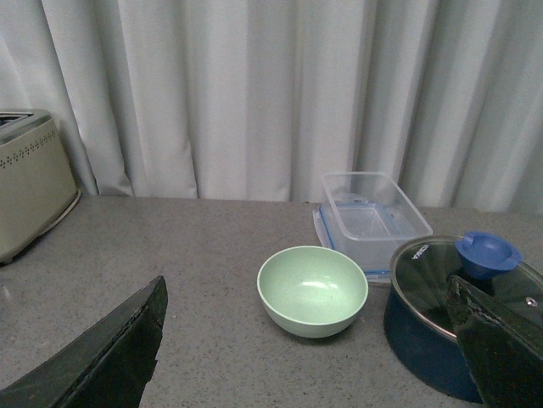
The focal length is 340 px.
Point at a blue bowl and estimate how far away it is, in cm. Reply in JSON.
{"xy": [487, 255], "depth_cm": 34.3}
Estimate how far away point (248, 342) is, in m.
0.409
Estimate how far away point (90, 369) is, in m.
0.066
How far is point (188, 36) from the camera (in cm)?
56.3
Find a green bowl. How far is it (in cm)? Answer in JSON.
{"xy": [311, 286], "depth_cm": 47.6}
